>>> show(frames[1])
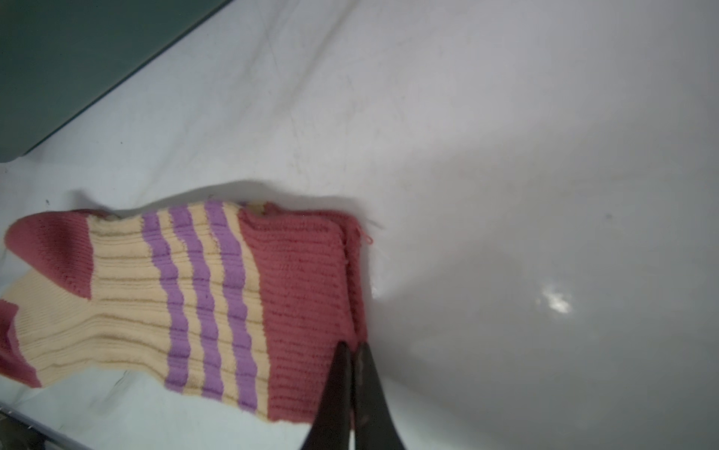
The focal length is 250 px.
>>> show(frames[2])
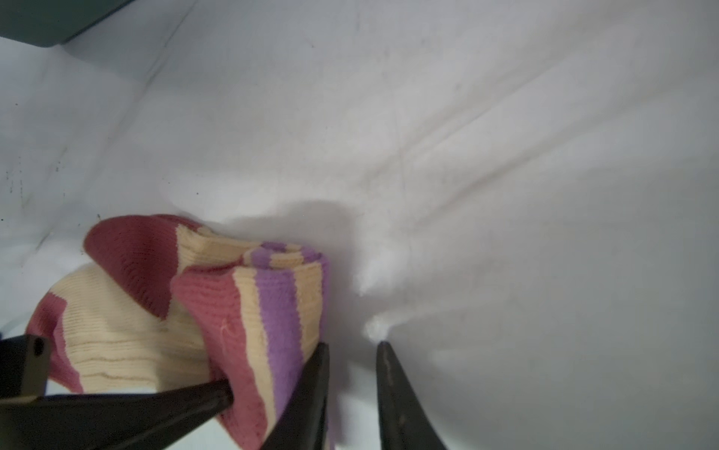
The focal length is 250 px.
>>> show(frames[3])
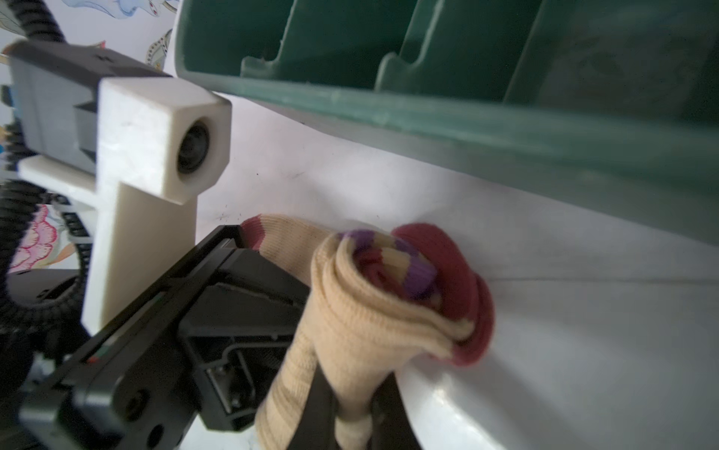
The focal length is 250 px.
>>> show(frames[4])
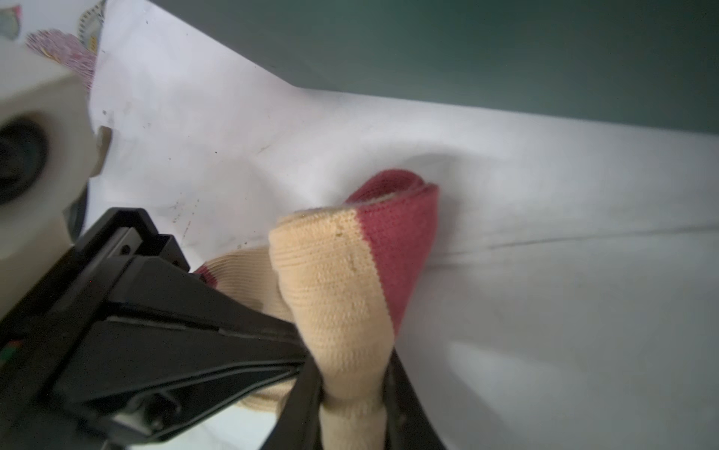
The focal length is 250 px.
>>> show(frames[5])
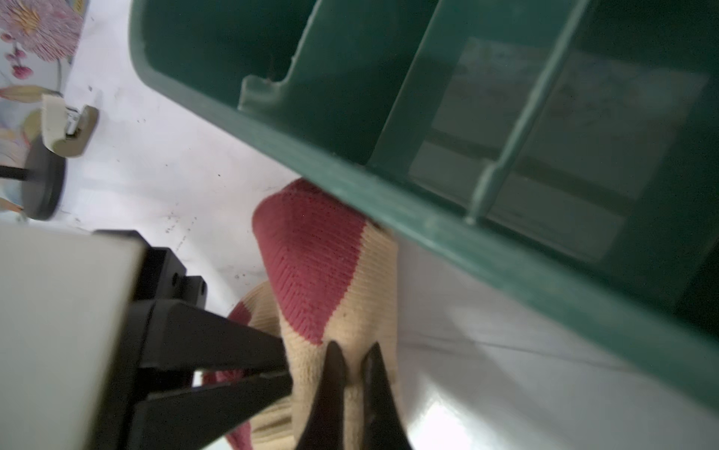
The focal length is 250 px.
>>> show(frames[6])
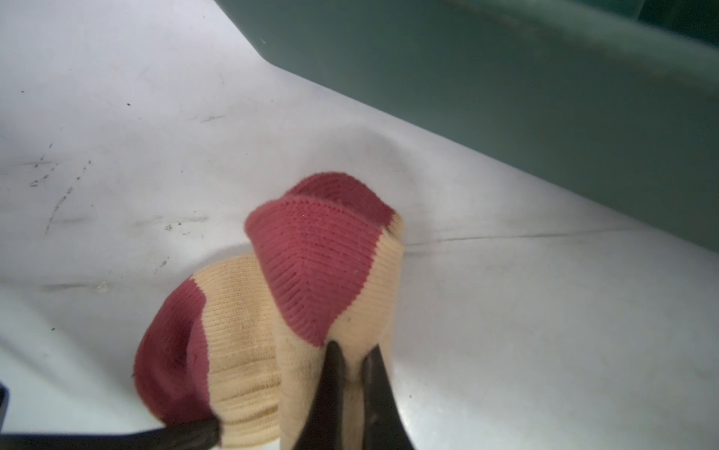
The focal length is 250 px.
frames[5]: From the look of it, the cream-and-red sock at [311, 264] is 8.4 cm from the camera.
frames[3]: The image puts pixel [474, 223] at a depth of 10.6 cm.
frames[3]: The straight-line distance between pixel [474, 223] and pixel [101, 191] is 12.8 cm.
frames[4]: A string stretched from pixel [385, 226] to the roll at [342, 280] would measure 2.0 cm.
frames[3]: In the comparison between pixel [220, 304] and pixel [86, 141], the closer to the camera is pixel [86, 141].
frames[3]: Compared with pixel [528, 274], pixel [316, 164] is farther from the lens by 7.5 cm.
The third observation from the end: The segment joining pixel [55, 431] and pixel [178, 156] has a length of 18.8 cm.
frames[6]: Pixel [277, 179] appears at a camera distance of 13.0 cm.
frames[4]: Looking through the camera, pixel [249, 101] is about 16.6 cm away.
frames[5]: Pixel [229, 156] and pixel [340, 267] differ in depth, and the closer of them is pixel [340, 267].
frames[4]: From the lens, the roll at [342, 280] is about 7.4 cm away.
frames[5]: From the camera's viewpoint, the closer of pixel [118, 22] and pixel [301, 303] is pixel [301, 303].
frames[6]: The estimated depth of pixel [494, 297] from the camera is 11.7 cm.
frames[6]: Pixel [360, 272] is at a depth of 8.1 cm.
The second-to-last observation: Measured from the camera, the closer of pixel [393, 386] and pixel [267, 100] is pixel [267, 100].
